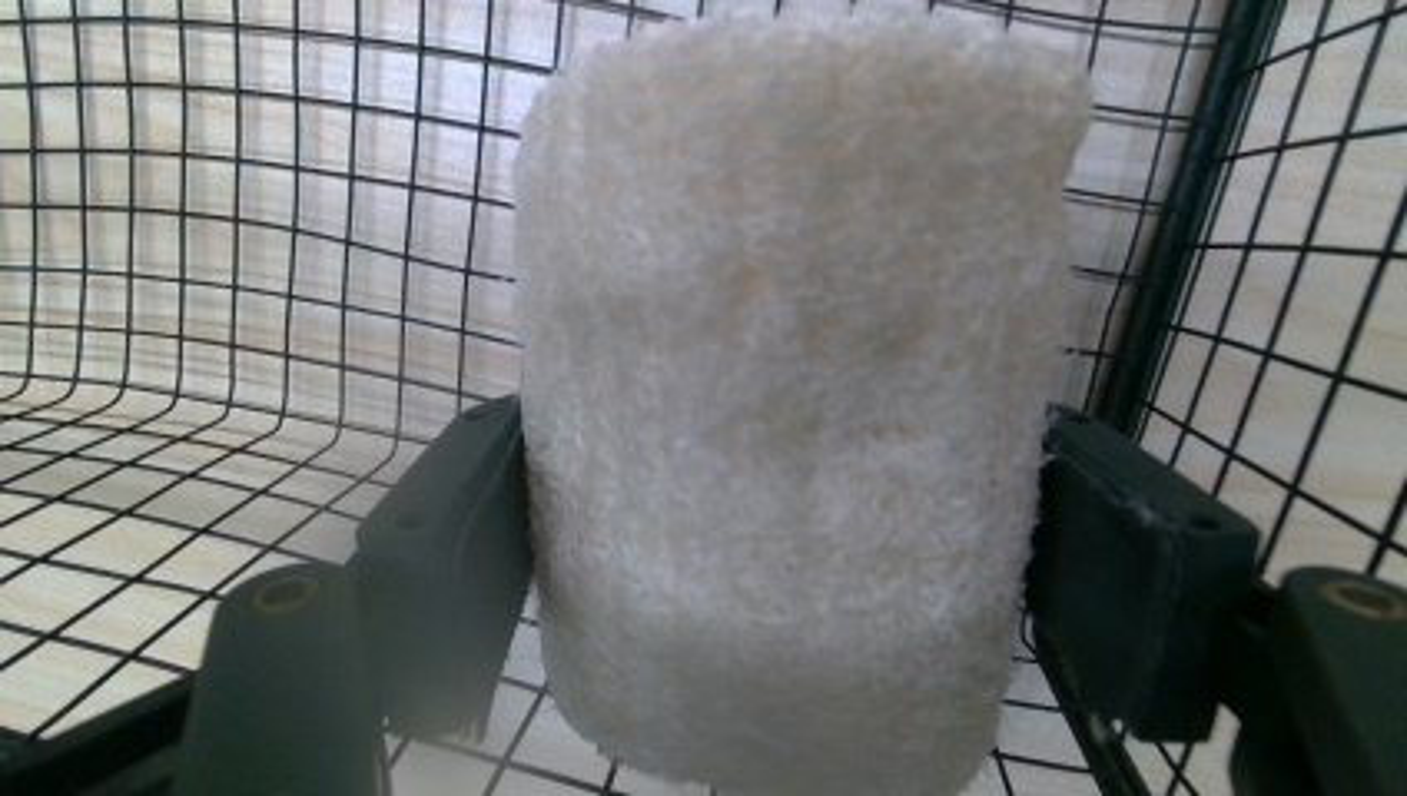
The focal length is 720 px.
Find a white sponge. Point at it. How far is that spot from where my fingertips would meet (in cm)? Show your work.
Where the fingertips would meet: at (759, 439), depth ≈ 11.2 cm
White sponge: at (791, 399), depth ≈ 6.1 cm
Forward = object depth - fingertip depth = 6.1 - 11.2 = -5.1 cm
Right of the fingertips ≈ -0.1 cm
Down from the fingertips ≈ -0.6 cm
Total distance = sqrt(forward^2 + right^2 + down^2) = sqrt((-5.1)^2 + (-0.1)^2 + (-0.6)^2) = 5.1 cm
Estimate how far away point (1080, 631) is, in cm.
7.9
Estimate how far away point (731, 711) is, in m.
0.073
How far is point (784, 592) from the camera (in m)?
0.067
